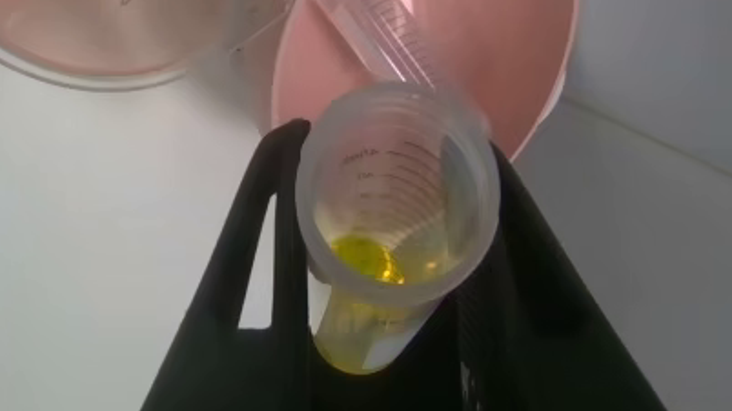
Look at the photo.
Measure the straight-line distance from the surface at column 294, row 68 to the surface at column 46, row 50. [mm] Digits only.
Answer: 101
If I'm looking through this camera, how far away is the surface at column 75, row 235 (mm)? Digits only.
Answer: 250
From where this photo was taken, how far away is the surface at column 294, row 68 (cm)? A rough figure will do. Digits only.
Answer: 26
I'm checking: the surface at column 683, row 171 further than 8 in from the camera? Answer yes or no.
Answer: Yes
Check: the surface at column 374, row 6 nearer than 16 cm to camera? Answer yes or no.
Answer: No
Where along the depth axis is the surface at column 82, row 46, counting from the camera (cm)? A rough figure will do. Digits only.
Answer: 21
